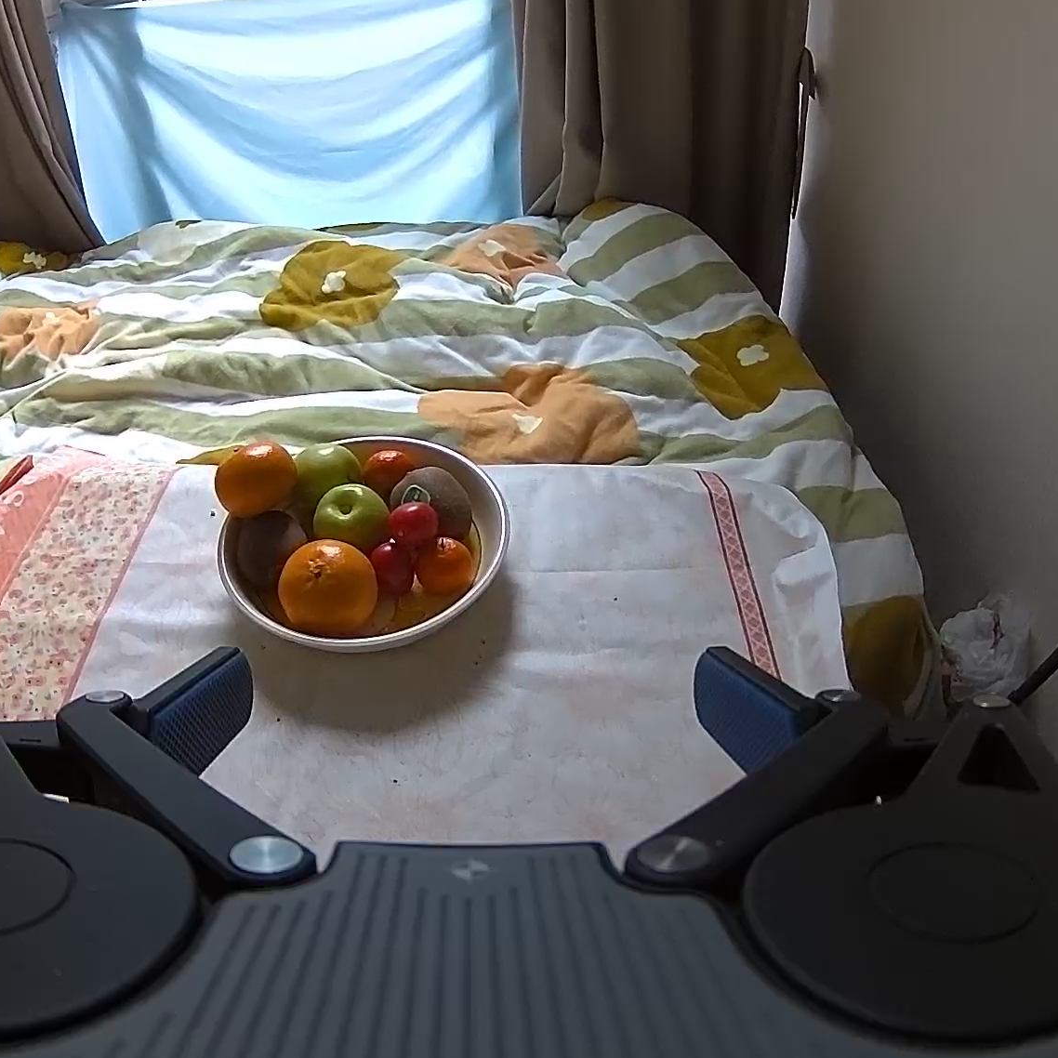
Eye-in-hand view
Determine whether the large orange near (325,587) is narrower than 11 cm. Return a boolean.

true

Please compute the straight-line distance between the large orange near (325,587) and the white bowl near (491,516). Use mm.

approx. 136 mm

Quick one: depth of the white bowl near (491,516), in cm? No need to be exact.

approx. 49 cm

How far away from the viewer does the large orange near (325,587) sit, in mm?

approx. 404 mm

